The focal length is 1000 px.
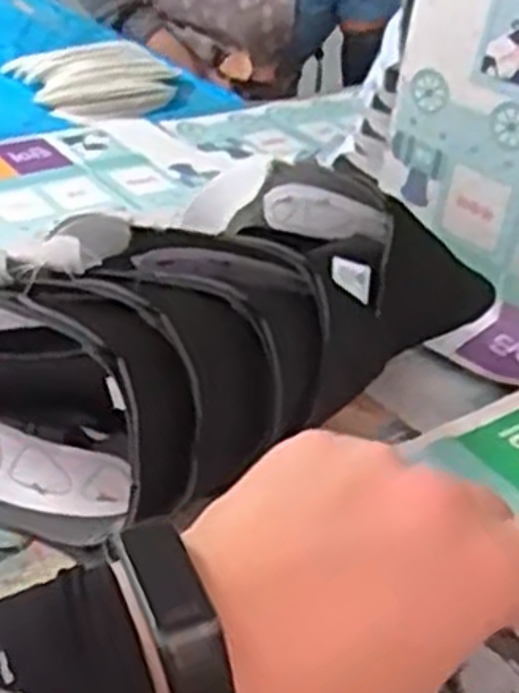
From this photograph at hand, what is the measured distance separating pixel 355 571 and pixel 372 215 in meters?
0.603

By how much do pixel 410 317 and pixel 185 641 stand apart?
1.956ft

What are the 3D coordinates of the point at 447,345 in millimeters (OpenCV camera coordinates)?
(164, -1, 910)

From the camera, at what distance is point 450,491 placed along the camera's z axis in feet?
0.950

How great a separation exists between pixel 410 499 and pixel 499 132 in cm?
65.1

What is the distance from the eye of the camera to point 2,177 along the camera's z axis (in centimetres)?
110.8

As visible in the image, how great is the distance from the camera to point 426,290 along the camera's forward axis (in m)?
0.813

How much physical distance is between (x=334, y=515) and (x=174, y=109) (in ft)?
3.797

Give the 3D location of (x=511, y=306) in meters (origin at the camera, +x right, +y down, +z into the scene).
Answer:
(0.227, -0.037, 0.941)

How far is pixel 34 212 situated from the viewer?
1.060 meters

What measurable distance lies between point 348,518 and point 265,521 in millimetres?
24

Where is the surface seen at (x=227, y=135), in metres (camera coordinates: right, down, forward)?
(-0.045, -0.277, 1.315)

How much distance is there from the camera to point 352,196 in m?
0.864

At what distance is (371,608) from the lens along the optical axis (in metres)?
0.273

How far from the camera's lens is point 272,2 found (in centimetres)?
168.5

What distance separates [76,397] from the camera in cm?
69.0

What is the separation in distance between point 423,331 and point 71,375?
12.43 inches

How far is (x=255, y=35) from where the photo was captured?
5.586 feet
